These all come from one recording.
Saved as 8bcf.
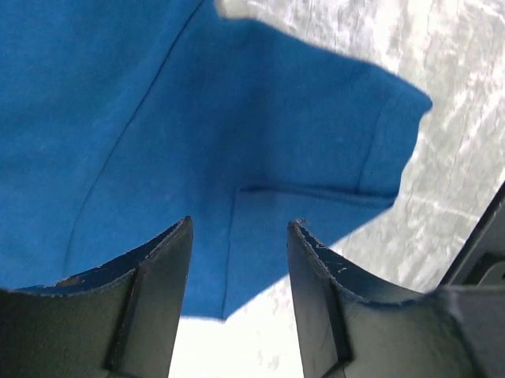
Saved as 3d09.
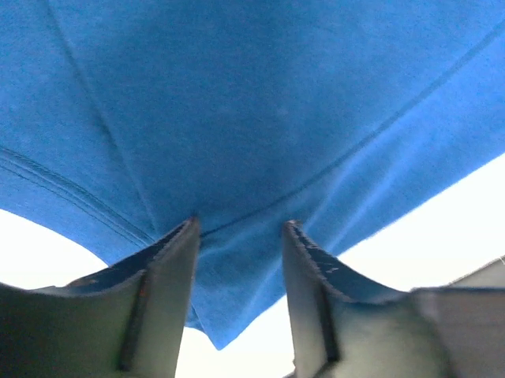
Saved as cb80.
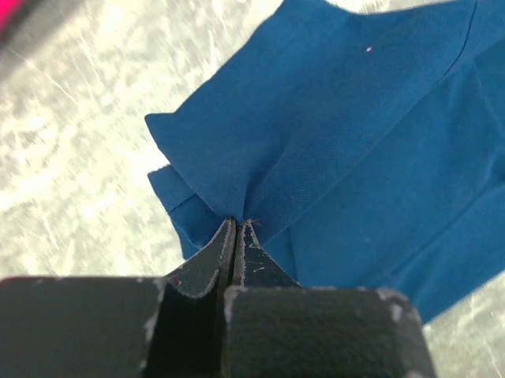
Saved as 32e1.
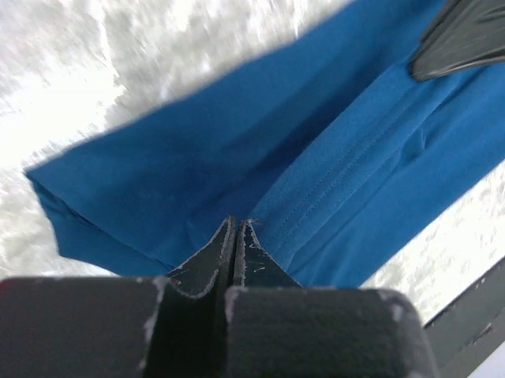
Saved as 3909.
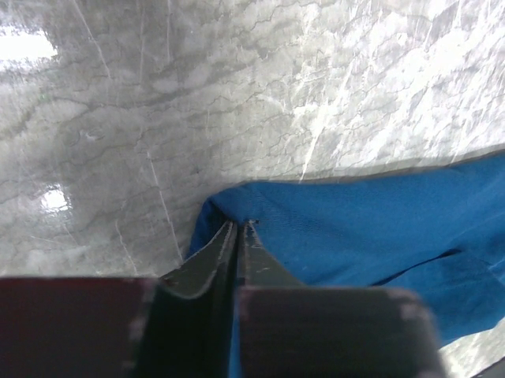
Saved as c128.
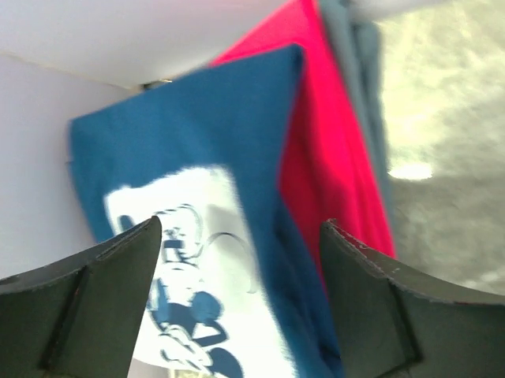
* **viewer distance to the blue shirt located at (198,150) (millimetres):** 181
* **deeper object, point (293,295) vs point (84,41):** point (84,41)
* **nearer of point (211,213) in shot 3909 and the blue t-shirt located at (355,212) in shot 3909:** point (211,213) in shot 3909
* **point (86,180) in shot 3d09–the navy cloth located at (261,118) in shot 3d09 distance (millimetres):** 77
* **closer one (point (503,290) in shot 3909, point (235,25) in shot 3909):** point (235,25) in shot 3909
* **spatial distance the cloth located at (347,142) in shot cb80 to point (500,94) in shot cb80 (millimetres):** 157
